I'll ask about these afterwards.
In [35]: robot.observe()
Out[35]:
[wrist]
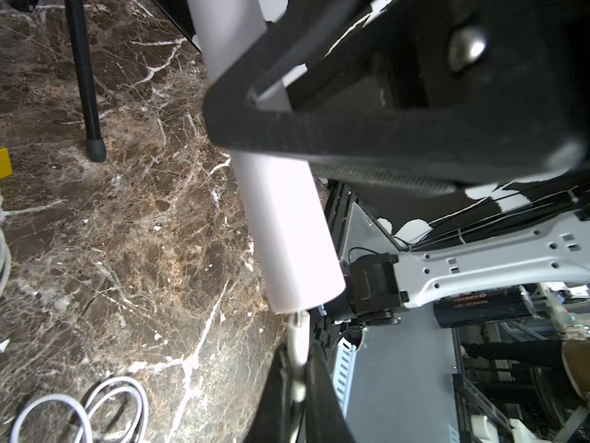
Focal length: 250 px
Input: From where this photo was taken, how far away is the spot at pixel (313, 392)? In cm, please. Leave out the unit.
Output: 7.0
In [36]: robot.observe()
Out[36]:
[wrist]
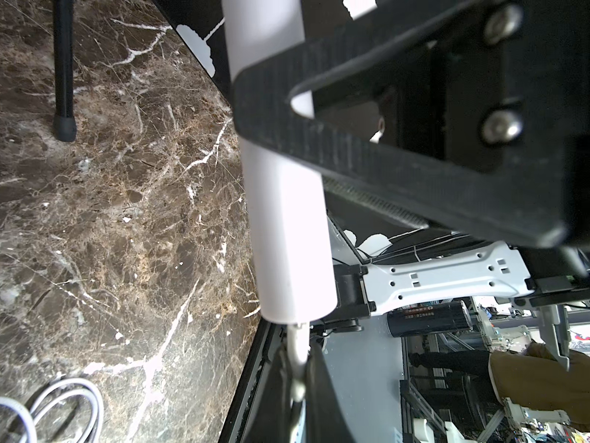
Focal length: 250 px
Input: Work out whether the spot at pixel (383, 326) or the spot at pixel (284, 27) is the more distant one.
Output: spot at pixel (383, 326)
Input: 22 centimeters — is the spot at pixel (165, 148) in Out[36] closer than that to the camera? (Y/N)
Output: N
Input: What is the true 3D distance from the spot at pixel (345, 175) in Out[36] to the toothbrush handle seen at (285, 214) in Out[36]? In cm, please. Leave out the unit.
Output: 1.9
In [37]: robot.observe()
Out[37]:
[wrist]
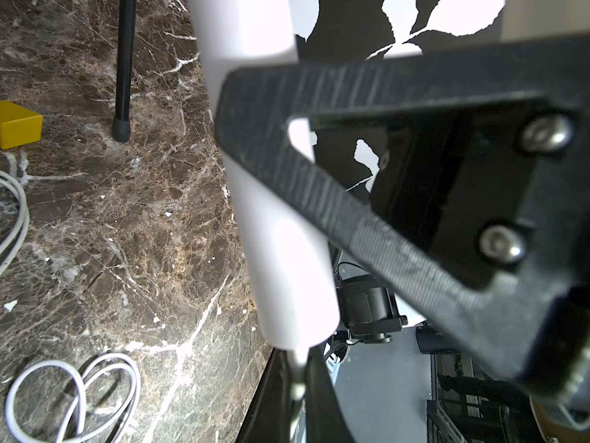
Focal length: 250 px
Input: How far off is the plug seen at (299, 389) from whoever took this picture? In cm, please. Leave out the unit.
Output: 7.5
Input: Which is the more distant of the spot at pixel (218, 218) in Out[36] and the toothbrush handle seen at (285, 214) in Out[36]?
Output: spot at pixel (218, 218) in Out[36]
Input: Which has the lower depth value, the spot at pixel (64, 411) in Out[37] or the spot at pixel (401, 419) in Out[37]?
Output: spot at pixel (64, 411) in Out[37]
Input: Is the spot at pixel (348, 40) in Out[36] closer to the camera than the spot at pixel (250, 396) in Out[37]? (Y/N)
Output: Y
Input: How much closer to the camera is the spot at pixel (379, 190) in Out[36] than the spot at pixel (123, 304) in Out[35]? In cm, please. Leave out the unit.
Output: 19.4
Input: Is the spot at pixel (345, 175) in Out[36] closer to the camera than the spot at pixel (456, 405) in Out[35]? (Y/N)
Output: Y
